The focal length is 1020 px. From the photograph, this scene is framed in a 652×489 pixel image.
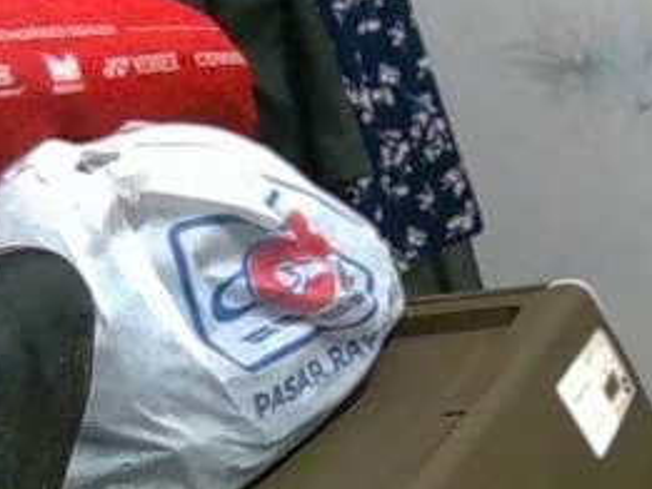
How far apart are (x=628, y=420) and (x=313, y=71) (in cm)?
70.4

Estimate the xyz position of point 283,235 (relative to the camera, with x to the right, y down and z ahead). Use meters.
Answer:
(-0.025, -0.005, 0.605)

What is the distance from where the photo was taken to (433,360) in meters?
0.646

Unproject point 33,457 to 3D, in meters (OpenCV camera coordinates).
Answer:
(-0.024, 0.018, 0.084)

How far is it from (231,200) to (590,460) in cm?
25.6

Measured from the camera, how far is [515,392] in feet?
1.817

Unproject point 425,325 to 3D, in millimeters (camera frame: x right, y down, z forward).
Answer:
(71, 57, 714)

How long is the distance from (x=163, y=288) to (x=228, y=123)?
23.9cm

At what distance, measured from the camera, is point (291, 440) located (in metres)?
0.574

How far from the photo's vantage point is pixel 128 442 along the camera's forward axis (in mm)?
527

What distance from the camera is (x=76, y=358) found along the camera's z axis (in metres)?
0.097

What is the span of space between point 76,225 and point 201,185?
7.2 cm

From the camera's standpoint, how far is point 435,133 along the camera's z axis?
1555 mm

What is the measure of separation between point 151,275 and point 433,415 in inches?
6.69

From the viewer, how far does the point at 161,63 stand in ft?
2.286

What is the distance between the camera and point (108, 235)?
1.834 ft

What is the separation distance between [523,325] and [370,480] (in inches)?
7.14

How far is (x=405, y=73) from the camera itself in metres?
1.519
